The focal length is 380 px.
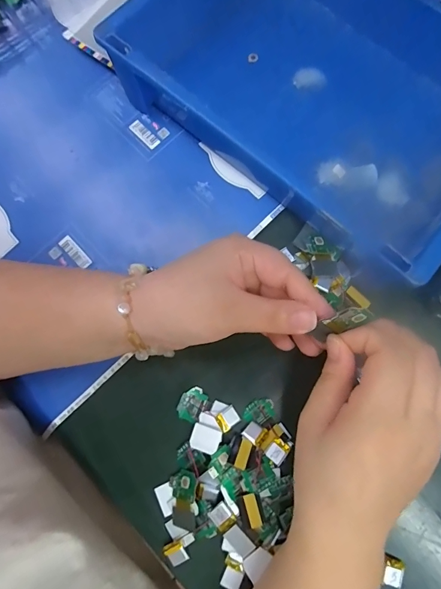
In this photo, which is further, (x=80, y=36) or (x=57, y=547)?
(x=80, y=36)

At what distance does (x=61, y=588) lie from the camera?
206 millimetres

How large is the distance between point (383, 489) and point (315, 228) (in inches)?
7.60

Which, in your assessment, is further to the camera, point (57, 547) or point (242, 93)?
point (242, 93)

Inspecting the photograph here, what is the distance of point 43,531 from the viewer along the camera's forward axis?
0.700 ft

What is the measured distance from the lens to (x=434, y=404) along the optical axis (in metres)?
0.195

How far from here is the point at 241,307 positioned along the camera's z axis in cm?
22.7

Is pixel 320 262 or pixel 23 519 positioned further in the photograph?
pixel 320 262

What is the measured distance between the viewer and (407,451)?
19.2 cm

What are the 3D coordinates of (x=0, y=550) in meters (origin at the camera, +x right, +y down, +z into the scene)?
(-0.101, 0.120, 0.192)

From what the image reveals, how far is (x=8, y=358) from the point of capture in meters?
0.285

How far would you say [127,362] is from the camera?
31.7cm

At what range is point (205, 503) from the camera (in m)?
0.287

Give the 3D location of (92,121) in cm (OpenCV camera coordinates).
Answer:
(-11.4, -15.9, 35.3)

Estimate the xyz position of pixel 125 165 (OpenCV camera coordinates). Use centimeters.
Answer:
(-8.3, -11.7, 34.9)

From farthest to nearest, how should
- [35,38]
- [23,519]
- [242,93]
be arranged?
[35,38], [242,93], [23,519]

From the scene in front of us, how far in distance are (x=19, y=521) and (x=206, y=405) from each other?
0.440ft

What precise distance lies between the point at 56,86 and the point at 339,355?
35.5 centimetres

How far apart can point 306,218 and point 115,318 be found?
0.560 feet

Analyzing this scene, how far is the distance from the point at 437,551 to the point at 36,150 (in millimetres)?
463

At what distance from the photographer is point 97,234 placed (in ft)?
1.124

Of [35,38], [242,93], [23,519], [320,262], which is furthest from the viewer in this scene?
[35,38]

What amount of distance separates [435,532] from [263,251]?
0.248 metres
